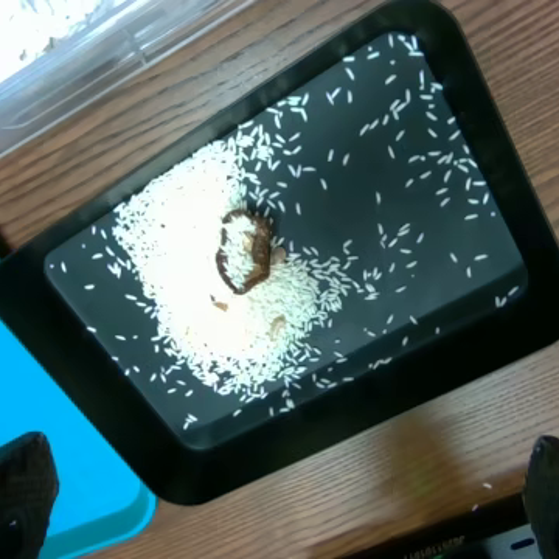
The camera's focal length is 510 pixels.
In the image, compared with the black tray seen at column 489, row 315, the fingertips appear lower.
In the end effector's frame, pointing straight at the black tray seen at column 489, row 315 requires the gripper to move down.
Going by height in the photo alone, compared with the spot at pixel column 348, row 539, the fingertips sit higher.
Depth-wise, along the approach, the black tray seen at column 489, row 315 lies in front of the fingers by 19cm.
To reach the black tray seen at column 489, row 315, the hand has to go right.
